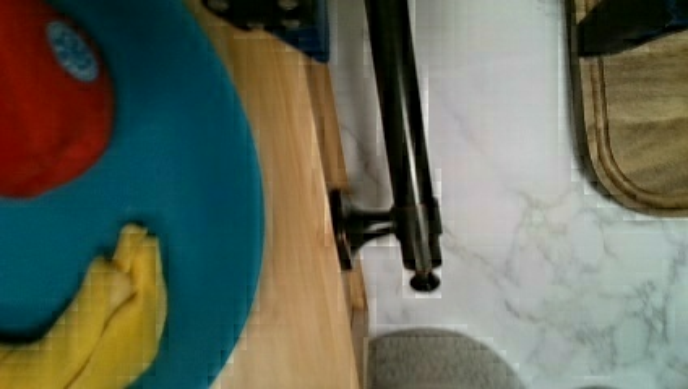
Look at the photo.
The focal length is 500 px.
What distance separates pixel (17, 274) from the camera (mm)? about 224 mm
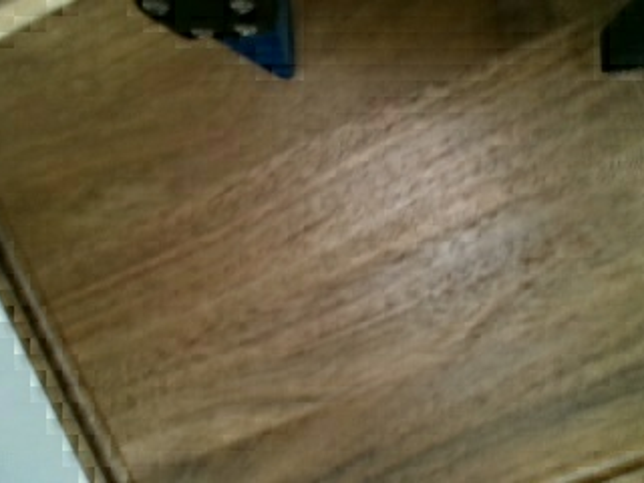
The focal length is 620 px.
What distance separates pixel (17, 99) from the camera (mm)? about 211 mm
